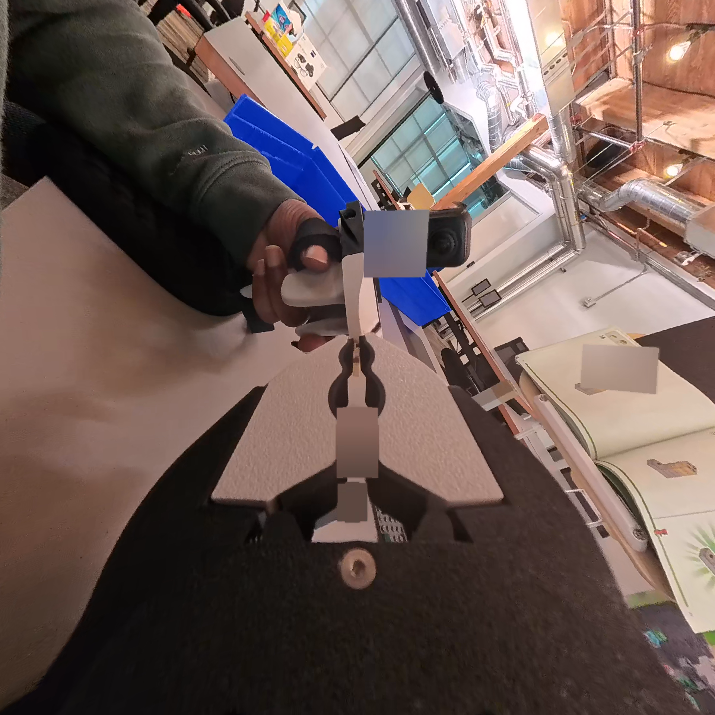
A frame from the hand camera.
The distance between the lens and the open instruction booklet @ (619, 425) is 412 millimeters.
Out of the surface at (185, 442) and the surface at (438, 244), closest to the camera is the surface at (185, 442).
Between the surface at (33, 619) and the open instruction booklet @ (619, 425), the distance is 564 millimeters.
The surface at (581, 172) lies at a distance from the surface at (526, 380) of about 5333 millimeters.
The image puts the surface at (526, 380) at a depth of 513 millimeters.
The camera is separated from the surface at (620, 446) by 406 millimeters.
